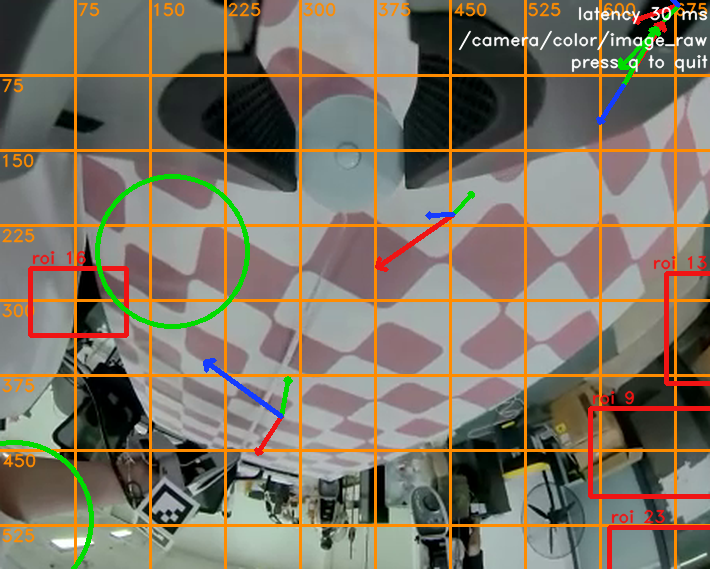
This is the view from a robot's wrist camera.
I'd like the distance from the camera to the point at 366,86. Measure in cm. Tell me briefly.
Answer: Roughly 12.0 centimeters from the viewpoint.
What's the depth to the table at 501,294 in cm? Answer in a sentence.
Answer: The camera is 19.5 centimeters from the table at 501,294.
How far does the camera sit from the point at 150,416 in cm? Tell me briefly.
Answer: 46.3 centimeters.
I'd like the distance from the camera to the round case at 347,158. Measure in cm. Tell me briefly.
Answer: Looks like 9.0 centimeters.
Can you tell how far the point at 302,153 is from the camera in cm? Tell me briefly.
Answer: Maybe 9.2 centimeters.
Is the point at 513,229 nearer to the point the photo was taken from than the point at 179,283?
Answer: Yes.
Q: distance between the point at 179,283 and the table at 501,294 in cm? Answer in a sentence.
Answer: They're about 31.3 centimeters apart.
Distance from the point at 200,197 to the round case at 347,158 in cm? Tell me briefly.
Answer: approx 13.8 centimeters
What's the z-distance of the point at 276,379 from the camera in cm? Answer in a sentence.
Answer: That's 29.0 centimeters.
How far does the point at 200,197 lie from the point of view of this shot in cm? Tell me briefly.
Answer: Looks like 16.1 centimeters.
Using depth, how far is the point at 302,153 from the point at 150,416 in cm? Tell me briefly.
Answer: Best guess: 76.8 centimeters.
